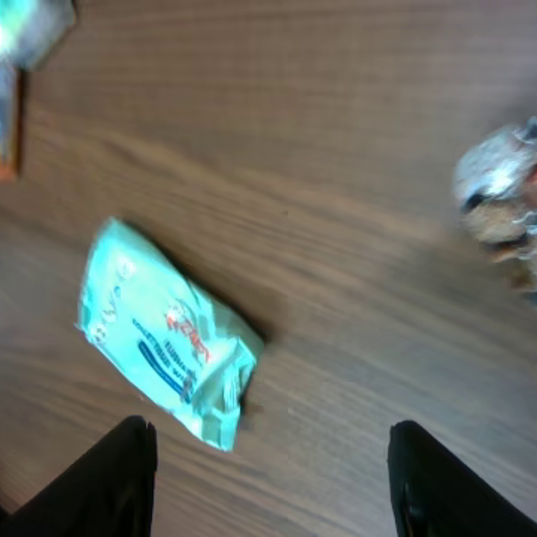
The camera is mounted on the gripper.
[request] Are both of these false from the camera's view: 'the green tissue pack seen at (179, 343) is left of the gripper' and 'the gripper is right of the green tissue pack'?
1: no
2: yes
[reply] 1
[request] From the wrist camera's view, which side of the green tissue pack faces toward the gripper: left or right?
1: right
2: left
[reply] 1
